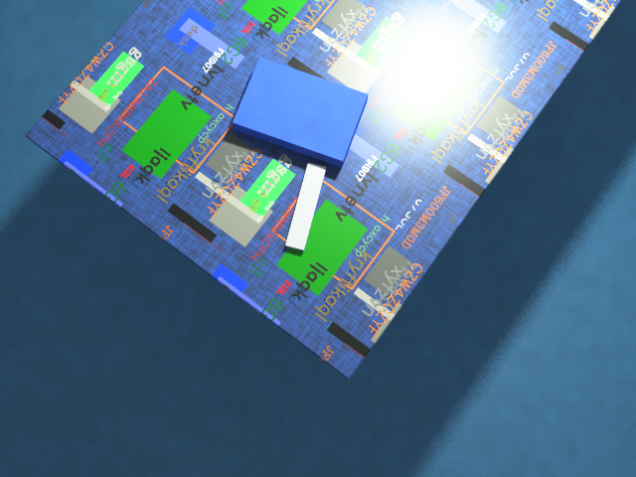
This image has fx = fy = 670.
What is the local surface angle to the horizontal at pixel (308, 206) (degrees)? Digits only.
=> 1
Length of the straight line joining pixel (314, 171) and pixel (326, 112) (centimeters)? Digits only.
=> 9.5
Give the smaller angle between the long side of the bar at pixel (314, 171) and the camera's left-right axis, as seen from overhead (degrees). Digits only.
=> 75
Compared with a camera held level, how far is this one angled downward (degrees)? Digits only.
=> 78
